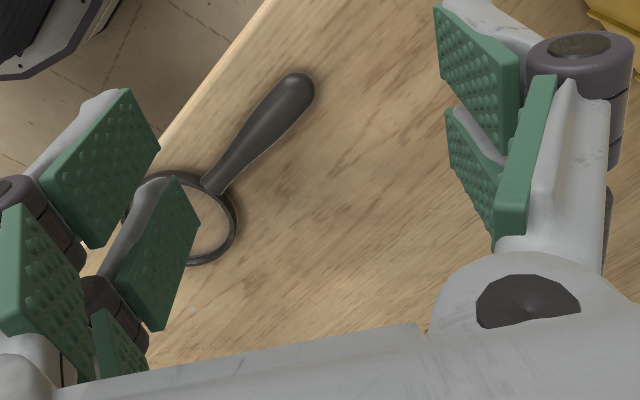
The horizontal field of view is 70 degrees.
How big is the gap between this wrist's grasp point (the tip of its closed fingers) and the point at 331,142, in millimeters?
191

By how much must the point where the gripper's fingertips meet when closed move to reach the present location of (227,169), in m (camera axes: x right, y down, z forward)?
(-0.057, -0.006, 0.182)

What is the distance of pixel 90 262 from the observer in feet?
1.229

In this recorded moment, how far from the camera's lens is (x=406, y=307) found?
41.6cm

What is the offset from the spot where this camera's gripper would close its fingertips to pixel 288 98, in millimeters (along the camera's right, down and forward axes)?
(-14, -47, 151)

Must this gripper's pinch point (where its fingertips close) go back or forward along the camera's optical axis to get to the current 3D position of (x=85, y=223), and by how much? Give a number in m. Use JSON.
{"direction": "back", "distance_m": 0.030}

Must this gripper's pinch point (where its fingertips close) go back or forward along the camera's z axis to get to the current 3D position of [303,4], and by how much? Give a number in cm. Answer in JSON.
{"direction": "forward", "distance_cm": 13.7}

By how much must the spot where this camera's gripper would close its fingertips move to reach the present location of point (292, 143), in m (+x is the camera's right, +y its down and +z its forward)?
(-0.013, -0.024, 0.189)

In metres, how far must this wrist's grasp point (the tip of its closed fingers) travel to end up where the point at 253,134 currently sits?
0.172

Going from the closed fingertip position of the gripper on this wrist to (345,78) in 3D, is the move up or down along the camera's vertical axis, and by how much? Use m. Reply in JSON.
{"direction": "up", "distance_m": 0.062}

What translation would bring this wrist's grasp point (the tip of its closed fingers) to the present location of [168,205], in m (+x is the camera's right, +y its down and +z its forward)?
(-0.039, 0.017, 0.008)

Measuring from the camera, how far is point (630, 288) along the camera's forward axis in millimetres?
410

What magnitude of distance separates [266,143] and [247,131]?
14 mm

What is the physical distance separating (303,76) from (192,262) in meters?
0.174

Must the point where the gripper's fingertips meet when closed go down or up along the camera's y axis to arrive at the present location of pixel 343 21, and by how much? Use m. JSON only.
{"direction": "up", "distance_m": 0.090}

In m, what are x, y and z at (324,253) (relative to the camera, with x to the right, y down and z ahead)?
(0.004, 0.044, 0.376)

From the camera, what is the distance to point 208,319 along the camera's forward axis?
41.8 cm

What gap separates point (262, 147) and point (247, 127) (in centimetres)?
1.6

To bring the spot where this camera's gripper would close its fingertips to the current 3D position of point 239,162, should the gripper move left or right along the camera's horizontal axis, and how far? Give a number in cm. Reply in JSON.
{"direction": "left", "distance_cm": 4.8}

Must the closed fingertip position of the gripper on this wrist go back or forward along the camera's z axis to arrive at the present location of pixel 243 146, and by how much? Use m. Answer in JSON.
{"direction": "forward", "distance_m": 0.171}
